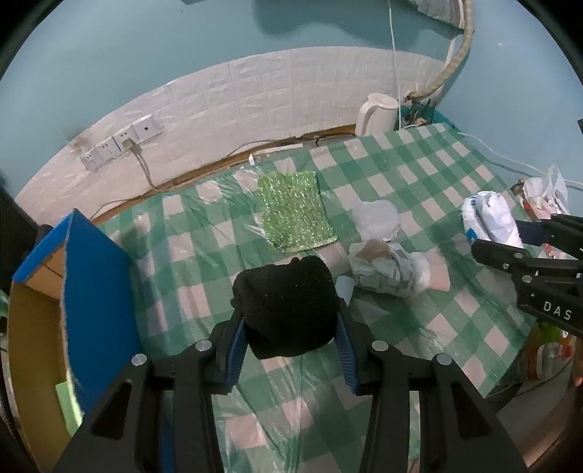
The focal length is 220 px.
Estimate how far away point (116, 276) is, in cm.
20.5
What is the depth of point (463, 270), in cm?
22.8
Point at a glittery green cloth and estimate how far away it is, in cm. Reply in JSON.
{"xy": [294, 217], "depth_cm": 25.5}
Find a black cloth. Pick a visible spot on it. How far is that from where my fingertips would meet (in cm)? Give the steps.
Where the fingertips would meet: at (289, 303), depth ≈ 13.1 cm
Black cloth: at (288, 304), depth ≈ 9.9 cm
Ahead = object depth - fingertip depth = 9.9 - 13.1 = -3.2 cm
Right of the fingertips ≈ 0.0 cm
Down from the fingertips ≈ -0.8 cm
Total distance = √(ahead² + right² + down²) = √((-3.2)² + 0.0² + (-0.8)²) = 3.3 cm
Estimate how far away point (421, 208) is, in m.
0.278
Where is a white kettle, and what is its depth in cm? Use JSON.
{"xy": [377, 114], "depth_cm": 64.2}
